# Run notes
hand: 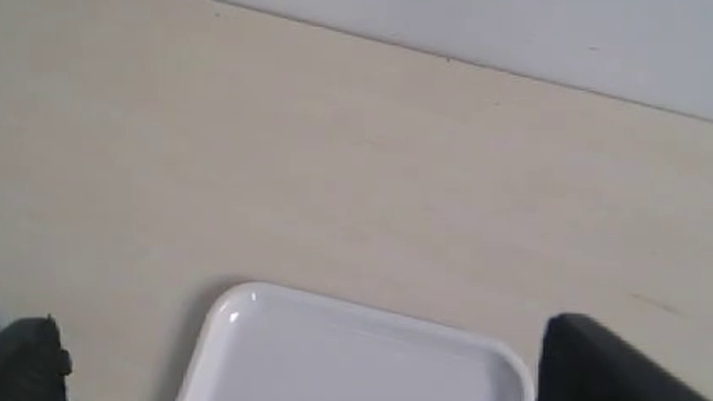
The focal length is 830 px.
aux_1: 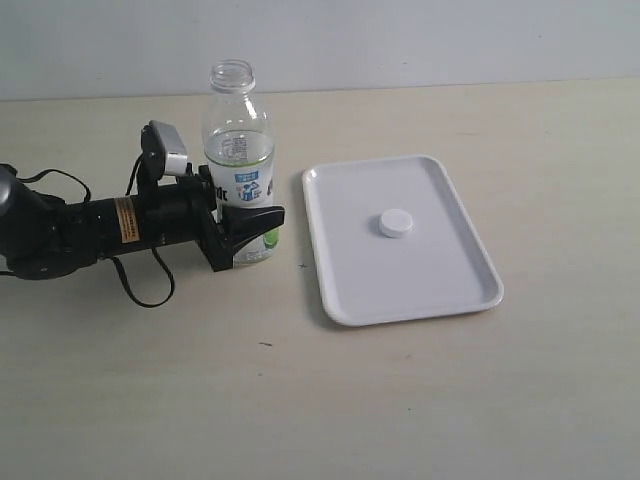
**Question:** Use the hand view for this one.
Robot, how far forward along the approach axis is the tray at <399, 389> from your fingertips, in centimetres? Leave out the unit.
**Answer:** 30.5

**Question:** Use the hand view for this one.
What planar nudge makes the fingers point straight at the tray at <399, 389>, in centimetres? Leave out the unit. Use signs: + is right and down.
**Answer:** (6.3, 23.0)

